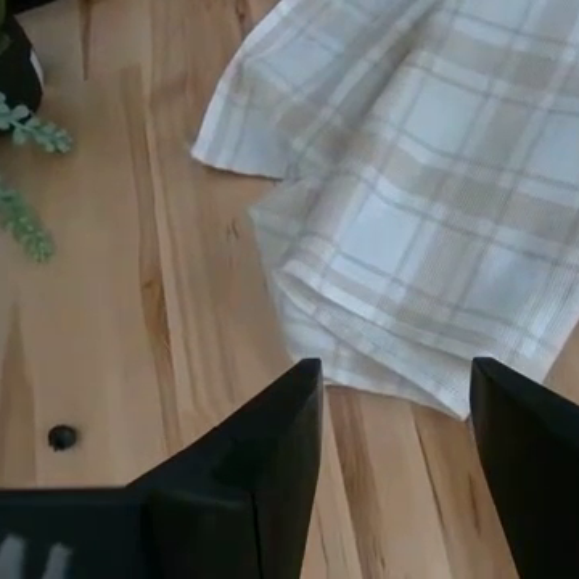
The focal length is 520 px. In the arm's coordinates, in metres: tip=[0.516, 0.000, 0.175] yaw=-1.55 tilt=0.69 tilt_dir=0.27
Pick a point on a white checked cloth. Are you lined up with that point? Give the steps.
White checked cloth: pixel (475, 192)
Where the gripper would land if lowered straight down: (442, 423)
Offset right in the image ≈ 0.024 m
Offset up in the image ≈ 0.119 m
Image right, in the arm's axes = (cos(yaw), sin(yaw)) = (cos(-1.55), sin(-1.55)) = (0.021, -1.000)
Image up, in the arm's axes = (-sin(yaw), cos(yaw)) = (1.000, 0.021)
Move = offset right × image right + offset up × image up = 0.024 × (0.021, -1.000) + 0.119 × (1.000, 0.021) = (0.120, -0.022) m
Goal = tip + move = (0.516, 0.000) + (0.120, -0.022) = (0.636, -0.022) m
Length of the move = √(0.120² + (-0.022)²) = 0.122 m
Lined up (within 0.02 m)? 0.122 ≥ 0.02, so no
